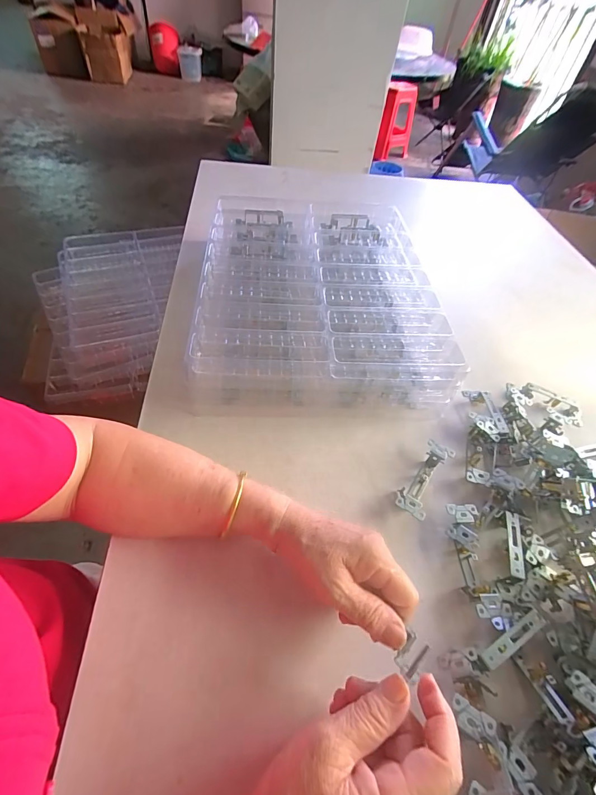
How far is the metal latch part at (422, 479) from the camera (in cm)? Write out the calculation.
Edges: (439, 444), (407, 513)
Actual size ≈ 8.8 cm
Size in pixels = √((439 − 407)² + (513 − 444)²) = 76 px
Focal length ≈ 360 px
Depth = focal length × actual size ÷ size in pixels = 360 × 8.8 ÷ 76 = 41.7 cm
